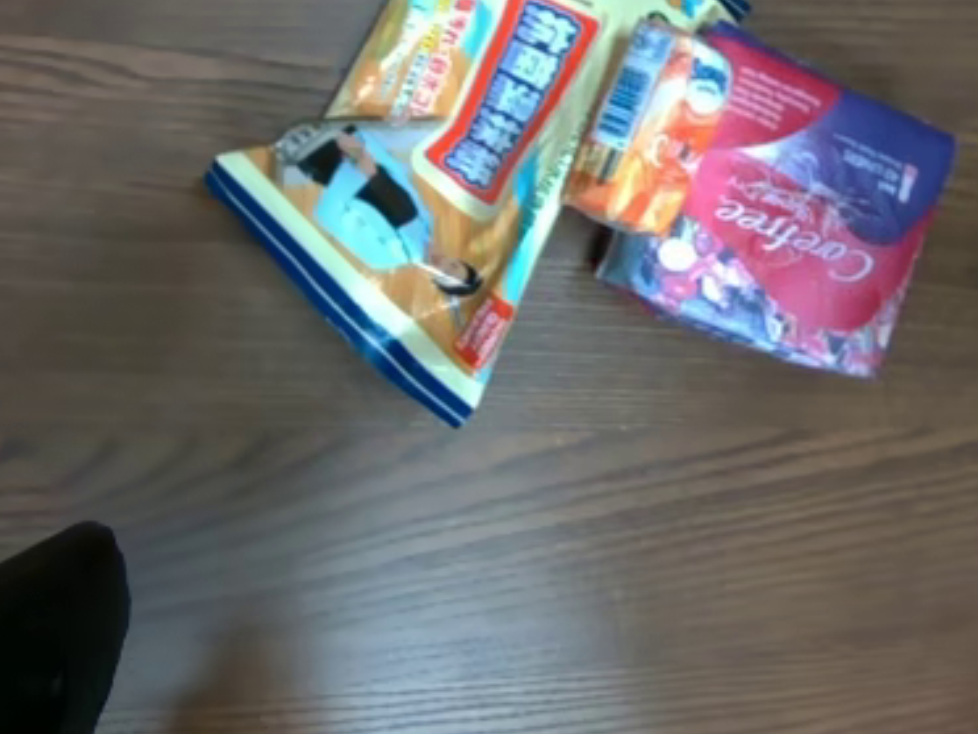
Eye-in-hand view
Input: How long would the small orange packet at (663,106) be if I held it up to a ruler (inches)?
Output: Somewhere around 2.9 in.
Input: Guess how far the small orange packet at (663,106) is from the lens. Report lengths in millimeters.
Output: I'd estimate 310 mm.
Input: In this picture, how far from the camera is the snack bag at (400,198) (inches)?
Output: Maybe 13.2 in.
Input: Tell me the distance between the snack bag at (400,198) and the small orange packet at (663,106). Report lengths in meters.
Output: That's roughly 0.108 m.
